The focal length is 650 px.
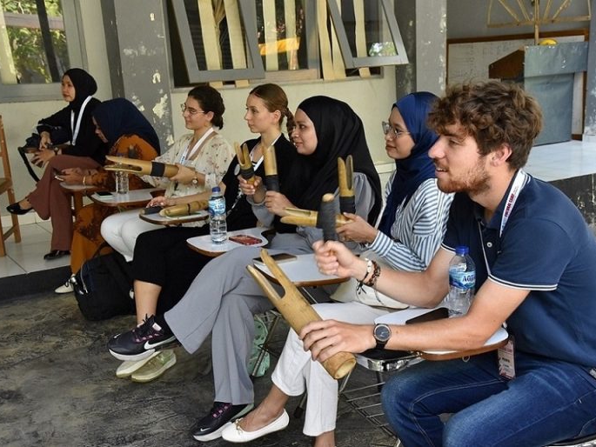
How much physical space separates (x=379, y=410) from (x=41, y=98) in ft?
13.7

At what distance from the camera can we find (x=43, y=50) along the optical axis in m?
5.46

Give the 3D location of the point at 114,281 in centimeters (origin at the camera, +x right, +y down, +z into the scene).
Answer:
(-99, 31, 353)

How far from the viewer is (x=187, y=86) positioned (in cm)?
558

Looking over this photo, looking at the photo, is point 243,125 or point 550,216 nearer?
point 550,216

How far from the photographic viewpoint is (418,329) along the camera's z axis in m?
1.55

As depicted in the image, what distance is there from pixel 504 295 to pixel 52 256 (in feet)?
11.7

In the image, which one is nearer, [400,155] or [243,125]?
[400,155]

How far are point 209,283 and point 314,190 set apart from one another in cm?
63

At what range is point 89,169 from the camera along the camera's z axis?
13.7ft

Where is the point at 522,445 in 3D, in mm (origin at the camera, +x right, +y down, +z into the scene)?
(520, 515, 1506)

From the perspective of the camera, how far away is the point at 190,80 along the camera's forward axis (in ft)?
16.6

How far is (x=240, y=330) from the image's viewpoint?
2405 mm

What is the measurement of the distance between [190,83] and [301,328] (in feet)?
13.7

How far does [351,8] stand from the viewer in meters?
6.11

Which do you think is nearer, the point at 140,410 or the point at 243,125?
the point at 140,410

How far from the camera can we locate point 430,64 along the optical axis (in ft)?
20.1

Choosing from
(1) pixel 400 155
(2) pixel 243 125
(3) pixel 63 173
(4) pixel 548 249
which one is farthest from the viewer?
(2) pixel 243 125

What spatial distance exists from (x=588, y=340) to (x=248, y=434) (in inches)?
46.9

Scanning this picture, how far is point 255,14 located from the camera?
18.2 feet

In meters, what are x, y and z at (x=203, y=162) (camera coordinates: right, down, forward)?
(-0.50, -0.32, 3.47)

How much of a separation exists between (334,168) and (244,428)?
109cm

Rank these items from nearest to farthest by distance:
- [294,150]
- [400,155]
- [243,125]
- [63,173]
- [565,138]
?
[400,155] → [294,150] → [63,173] → [243,125] → [565,138]
